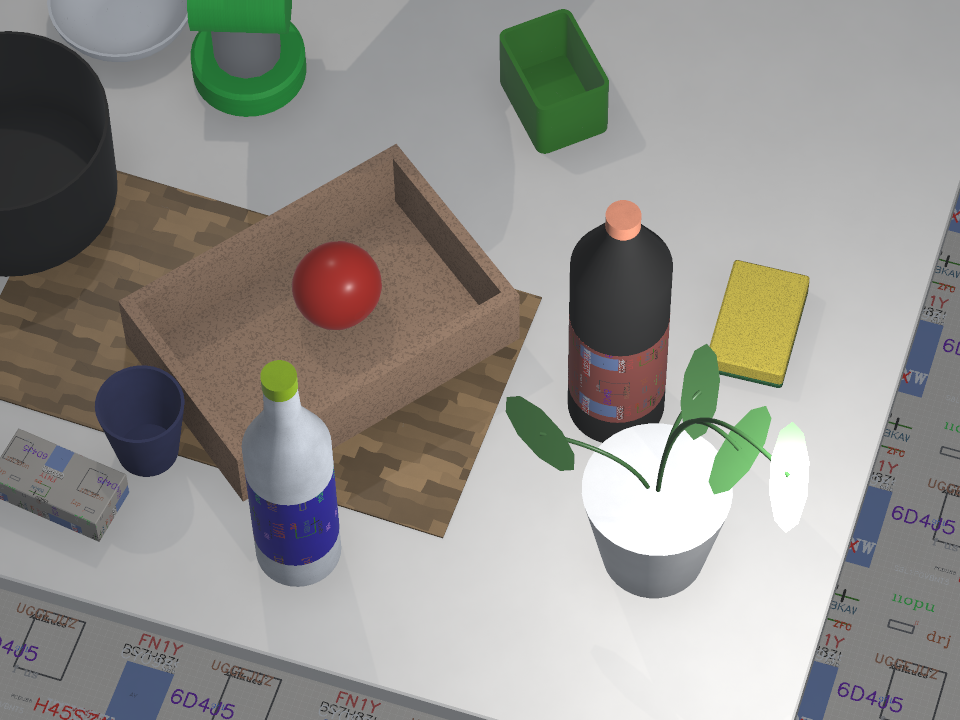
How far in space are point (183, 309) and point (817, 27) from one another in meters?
0.682

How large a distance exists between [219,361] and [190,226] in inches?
6.00

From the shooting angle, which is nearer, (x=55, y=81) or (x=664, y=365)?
(x=664, y=365)

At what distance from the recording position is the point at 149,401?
3296 millimetres

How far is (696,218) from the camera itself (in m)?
3.436

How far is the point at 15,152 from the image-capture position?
3.475 metres

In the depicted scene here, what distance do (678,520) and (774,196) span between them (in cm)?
43.7

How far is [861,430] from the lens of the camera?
331.7 cm

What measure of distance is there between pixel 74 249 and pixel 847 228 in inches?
28.31

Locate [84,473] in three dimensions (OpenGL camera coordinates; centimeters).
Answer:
(-35.1, -10.1, -326.4)

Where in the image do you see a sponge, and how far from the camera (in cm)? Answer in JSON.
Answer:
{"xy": [759, 323], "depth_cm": 334.6}

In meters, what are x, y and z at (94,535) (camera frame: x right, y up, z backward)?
(-0.342, -0.156, -3.259)

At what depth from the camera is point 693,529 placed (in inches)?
123.40

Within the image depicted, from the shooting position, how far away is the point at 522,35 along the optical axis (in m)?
3.474

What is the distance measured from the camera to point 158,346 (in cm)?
328.0

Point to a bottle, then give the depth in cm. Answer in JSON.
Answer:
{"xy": [291, 484], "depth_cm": 308.3}

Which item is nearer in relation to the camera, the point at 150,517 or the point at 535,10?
the point at 150,517

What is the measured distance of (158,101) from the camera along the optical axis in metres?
3.511

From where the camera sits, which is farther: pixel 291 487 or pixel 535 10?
pixel 535 10
